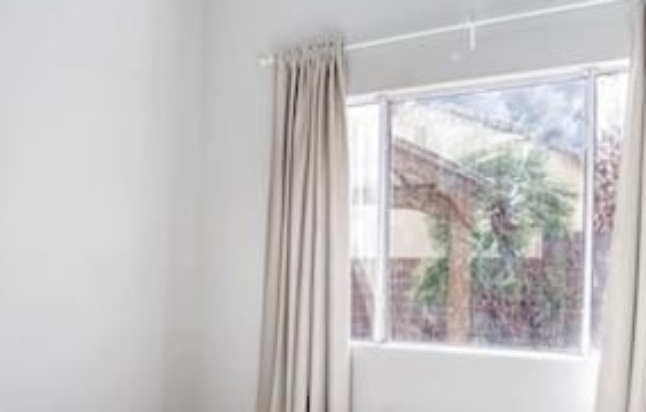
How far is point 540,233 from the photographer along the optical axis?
140 inches

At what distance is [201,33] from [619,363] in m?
3.36

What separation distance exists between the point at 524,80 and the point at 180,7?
2314 millimetres

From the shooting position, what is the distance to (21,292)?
3.72 metres

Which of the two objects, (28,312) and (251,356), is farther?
(251,356)

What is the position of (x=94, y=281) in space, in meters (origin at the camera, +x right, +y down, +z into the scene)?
(-1.31, 0.45, 4.07)

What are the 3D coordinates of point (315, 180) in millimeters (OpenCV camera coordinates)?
(-38, -133, 4143)

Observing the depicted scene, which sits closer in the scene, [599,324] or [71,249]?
[599,324]

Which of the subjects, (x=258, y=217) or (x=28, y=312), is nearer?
(x=28, y=312)

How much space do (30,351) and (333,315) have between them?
1.63 metres

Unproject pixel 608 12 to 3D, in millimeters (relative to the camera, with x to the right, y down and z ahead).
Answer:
(1385, -922, 3398)

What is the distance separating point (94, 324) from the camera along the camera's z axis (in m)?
4.05

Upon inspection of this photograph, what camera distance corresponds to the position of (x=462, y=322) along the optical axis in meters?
3.74

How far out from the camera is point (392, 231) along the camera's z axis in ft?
13.4

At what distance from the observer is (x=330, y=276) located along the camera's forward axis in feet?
13.2

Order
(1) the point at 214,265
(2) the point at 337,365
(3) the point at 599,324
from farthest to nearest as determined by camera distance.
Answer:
1. (1) the point at 214,265
2. (2) the point at 337,365
3. (3) the point at 599,324

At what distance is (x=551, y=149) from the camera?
11.7ft

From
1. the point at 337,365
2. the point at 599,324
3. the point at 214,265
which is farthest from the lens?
the point at 214,265

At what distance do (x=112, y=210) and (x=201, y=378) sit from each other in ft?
4.13

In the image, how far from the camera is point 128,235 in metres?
4.29

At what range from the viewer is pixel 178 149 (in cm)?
464

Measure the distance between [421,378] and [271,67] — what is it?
2.16m

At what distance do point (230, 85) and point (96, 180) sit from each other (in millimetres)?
1116
